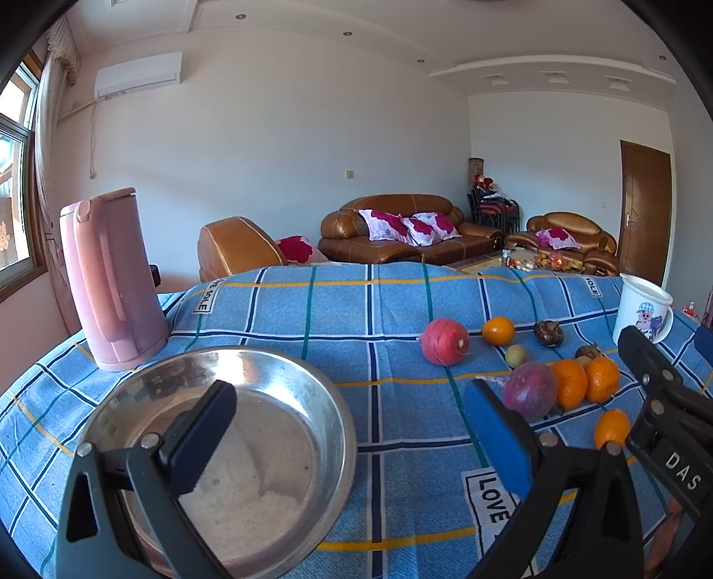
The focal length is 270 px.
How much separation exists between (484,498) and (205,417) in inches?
6.67

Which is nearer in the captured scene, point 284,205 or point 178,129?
point 178,129

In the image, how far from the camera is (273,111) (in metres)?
1.997

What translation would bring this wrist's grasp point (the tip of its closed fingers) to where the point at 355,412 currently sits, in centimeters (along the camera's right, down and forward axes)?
(0.6, 5.6, 8.6)

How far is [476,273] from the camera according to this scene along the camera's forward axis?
0.347 m

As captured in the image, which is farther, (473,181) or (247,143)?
(473,181)

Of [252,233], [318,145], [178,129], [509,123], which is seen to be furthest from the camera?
[509,123]

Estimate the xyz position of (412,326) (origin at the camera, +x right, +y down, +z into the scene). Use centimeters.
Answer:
(7.8, 2.6, 32.7)

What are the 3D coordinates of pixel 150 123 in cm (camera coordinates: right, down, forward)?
(-162.9, -149.2, 140.5)

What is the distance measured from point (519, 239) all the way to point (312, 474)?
3.505 meters

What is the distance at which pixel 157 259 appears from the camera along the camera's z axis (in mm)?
1857

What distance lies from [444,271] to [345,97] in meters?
2.951

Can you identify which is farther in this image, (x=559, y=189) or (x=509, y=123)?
(x=509, y=123)

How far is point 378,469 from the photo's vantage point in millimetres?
162

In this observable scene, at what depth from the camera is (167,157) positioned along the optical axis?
1624 millimetres

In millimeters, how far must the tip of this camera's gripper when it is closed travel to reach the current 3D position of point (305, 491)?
95

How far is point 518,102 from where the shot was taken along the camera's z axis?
2705 mm

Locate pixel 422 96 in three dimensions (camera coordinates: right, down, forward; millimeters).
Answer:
(1016, -2887, 2865)

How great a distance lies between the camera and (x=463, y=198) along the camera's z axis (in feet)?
12.614

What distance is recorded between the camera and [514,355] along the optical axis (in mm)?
247

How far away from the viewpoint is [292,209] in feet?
8.015

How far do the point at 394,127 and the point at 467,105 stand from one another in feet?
6.620

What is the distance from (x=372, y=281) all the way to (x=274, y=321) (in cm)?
13.8

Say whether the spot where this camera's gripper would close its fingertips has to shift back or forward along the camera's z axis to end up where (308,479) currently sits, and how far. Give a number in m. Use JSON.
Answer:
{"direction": "forward", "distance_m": 0.027}

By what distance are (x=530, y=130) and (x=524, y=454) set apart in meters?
4.648

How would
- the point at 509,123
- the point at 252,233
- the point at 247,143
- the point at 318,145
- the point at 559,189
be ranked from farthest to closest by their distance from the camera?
the point at 509,123 > the point at 559,189 > the point at 318,145 > the point at 247,143 > the point at 252,233

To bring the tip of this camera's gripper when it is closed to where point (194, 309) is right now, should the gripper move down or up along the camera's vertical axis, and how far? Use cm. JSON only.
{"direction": "up", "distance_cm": 2.8}
